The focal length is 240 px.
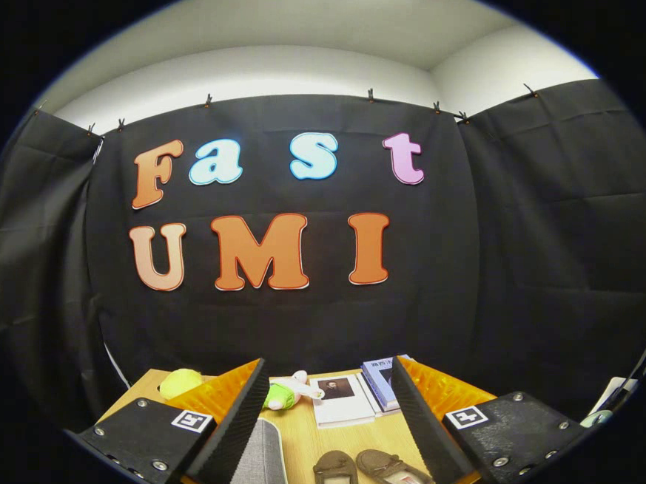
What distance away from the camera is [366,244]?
0.924 metres

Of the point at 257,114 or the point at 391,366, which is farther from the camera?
the point at 257,114

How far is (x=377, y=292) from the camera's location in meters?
0.917

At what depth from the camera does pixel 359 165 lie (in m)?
0.947

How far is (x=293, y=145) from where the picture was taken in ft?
3.016

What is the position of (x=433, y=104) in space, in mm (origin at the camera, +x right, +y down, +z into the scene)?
(643, -963, 1112)

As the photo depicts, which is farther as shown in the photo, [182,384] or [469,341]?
[469,341]

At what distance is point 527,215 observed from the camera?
748 millimetres

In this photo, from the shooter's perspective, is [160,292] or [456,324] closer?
[160,292]

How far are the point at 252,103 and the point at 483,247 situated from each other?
1.323 m

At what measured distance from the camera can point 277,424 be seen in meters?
0.475

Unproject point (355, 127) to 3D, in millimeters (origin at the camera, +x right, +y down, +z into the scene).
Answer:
(138, -587, 960)

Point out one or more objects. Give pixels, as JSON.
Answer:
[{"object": "shut grey storage box", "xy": [260, 462]}, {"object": "table", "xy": [301, 446]}]

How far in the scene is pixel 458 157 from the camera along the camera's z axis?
1.024 m

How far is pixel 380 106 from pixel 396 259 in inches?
33.62

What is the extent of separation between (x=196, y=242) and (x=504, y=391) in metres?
1.516

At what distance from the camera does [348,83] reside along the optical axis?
1096 millimetres

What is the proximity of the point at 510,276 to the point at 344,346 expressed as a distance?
79.7 centimetres
